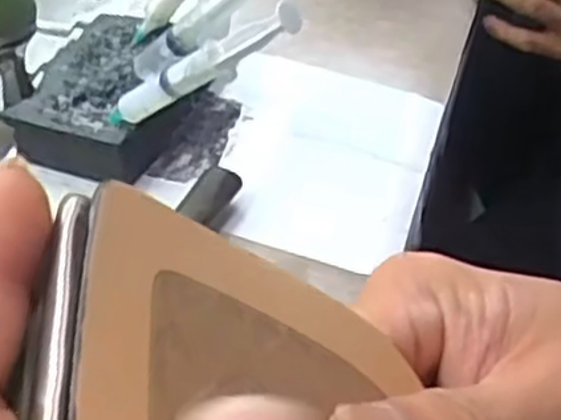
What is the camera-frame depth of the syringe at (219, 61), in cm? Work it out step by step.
Opposite edges: (114, 117), (299, 13)
Real span across the line of sight ≈ 11.2 cm
Span in pixels = √((299 − 114)² + (117 − 13)²) = 212 px
Focal length ≈ 860 px
Depth = focal length × real span / span in pixels = 860 × 11.2 / 212 = 45.4 cm
